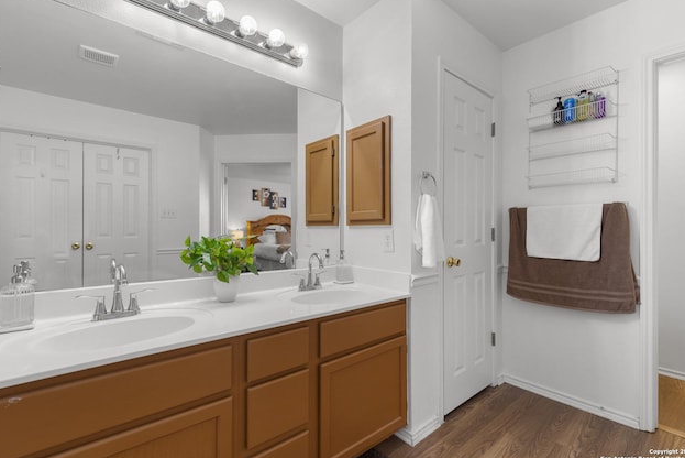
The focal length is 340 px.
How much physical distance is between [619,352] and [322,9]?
282 centimetres

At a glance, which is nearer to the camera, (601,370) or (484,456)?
(484,456)

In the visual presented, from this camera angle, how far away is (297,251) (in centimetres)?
214

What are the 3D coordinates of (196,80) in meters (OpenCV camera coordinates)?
(-0.73, -0.74, 1.70)

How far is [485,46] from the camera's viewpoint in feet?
8.05

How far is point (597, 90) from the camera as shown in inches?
84.4

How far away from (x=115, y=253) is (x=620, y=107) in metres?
2.87

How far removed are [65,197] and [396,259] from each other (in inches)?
62.2

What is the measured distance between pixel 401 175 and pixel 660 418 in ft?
7.04

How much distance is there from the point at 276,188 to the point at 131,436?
1379mm

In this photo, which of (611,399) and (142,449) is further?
(611,399)

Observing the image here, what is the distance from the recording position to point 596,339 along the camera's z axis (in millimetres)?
2158

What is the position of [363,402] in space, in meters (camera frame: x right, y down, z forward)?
(0.10, 0.84, 1.66)

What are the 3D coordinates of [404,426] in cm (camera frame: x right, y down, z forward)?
(34, 109, 188)

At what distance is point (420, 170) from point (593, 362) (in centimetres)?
169

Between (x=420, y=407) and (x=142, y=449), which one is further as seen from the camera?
(x=420, y=407)

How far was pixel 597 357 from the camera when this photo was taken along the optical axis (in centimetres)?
216

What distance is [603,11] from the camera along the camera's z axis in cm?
213

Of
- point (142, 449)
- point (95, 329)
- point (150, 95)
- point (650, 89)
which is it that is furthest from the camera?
point (650, 89)

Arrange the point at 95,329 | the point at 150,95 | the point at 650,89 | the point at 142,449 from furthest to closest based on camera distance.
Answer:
the point at 650,89 > the point at 150,95 > the point at 95,329 > the point at 142,449

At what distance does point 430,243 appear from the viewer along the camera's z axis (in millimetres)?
1826

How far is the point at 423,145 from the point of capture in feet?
6.46

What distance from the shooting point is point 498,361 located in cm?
259
